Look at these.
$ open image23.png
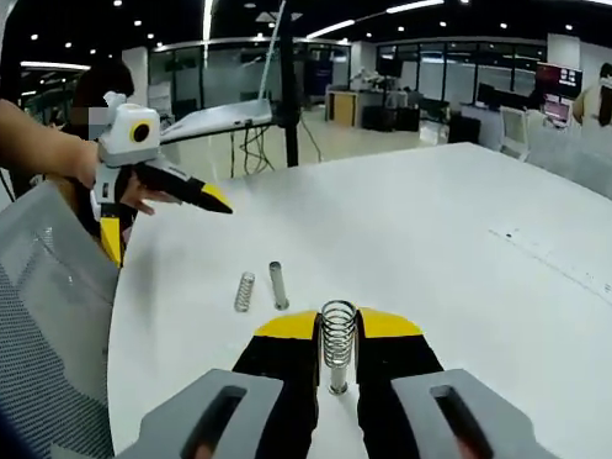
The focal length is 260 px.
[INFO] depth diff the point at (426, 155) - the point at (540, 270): 20.1 in
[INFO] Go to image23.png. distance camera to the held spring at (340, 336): 4.7 in
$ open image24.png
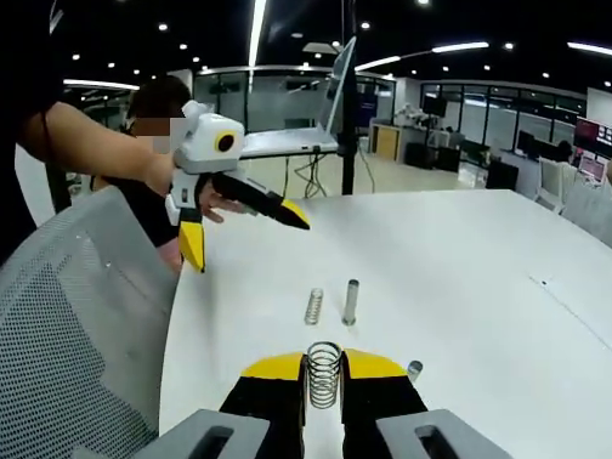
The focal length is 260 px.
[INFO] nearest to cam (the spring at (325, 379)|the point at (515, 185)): the spring at (325, 379)
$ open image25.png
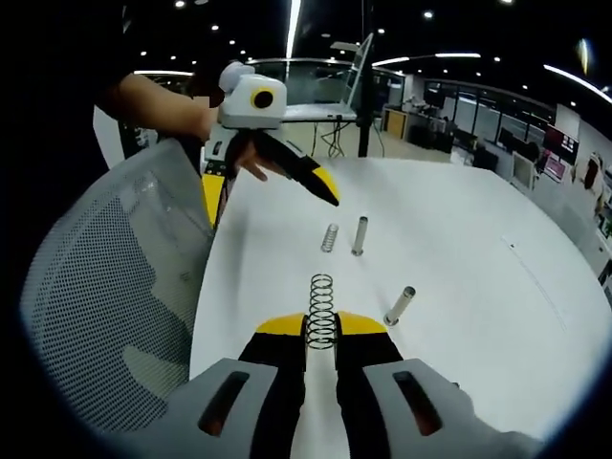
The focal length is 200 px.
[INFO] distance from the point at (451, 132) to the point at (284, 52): 191.9 in
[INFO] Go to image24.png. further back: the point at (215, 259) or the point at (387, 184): the point at (387, 184)
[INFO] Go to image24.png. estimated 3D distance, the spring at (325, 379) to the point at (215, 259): 13.3 in
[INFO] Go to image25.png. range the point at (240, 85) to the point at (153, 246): 8.6 in
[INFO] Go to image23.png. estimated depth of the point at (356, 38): 188.6 in
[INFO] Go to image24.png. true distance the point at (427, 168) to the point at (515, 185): 71.4 in
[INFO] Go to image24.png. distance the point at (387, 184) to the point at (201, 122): 140.3 in
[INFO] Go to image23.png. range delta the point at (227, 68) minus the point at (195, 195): 170.6 in
